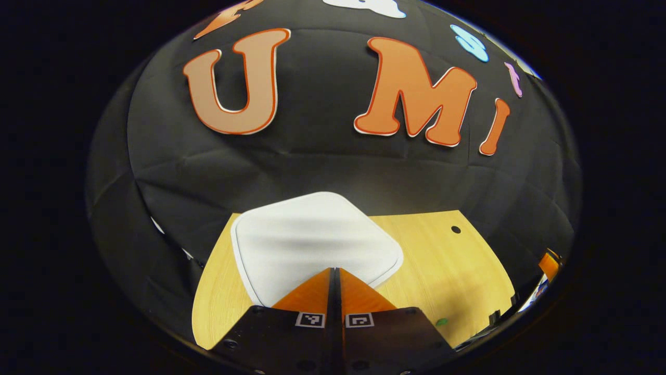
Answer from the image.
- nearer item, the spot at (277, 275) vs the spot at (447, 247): the spot at (277, 275)
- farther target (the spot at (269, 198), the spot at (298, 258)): the spot at (269, 198)
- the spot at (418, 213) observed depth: 778 millimeters
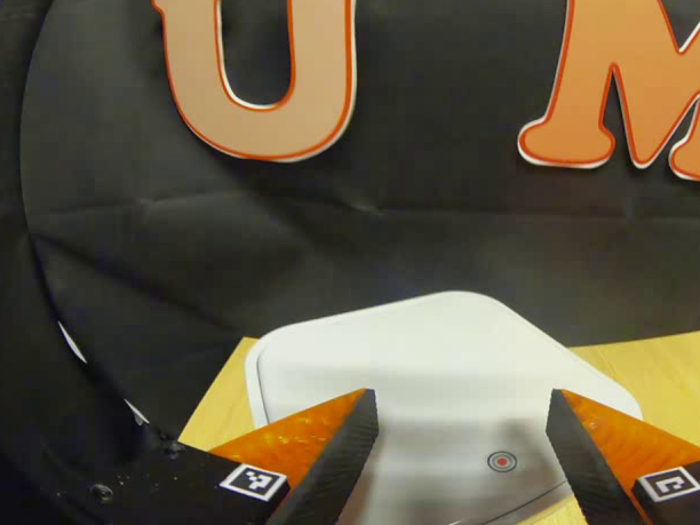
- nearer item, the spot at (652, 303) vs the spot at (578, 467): the spot at (578, 467)
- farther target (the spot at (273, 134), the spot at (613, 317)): the spot at (613, 317)
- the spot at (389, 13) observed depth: 320 millimeters
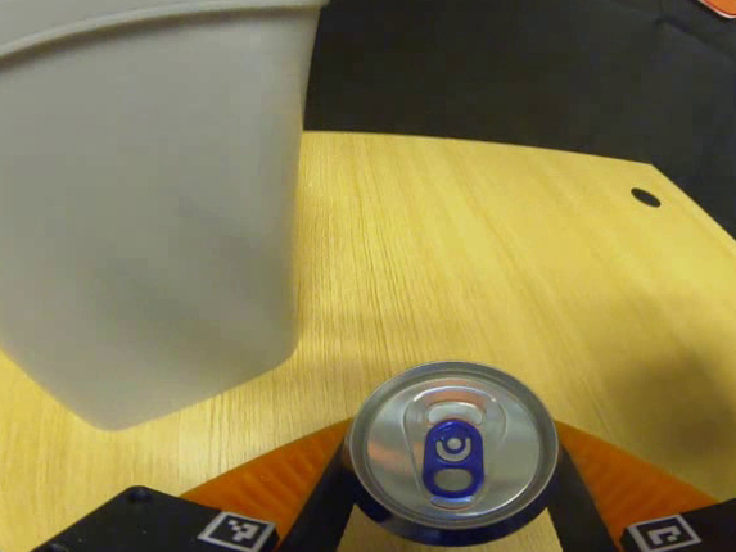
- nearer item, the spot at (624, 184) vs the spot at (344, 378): the spot at (344, 378)
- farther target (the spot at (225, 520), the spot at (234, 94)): the spot at (234, 94)
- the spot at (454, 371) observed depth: 127 millimeters
